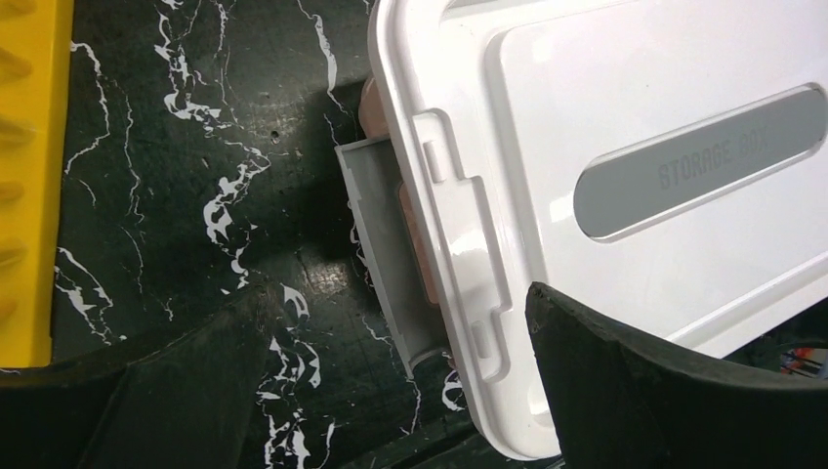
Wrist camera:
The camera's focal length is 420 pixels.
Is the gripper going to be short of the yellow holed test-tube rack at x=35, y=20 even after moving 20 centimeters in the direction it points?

no

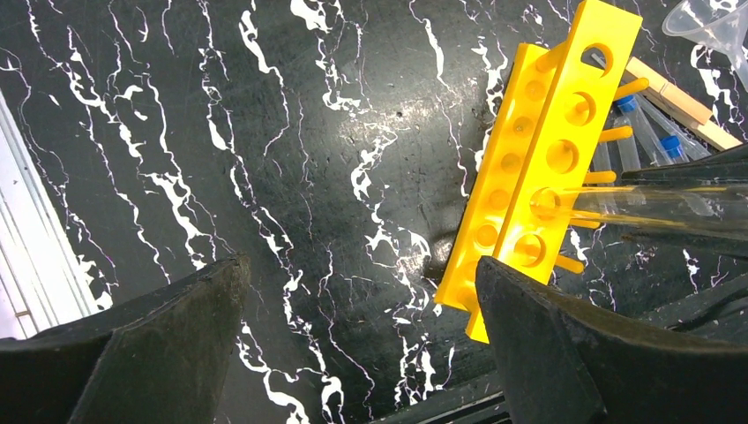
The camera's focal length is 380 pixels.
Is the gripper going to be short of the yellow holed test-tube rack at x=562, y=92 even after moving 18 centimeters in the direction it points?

no

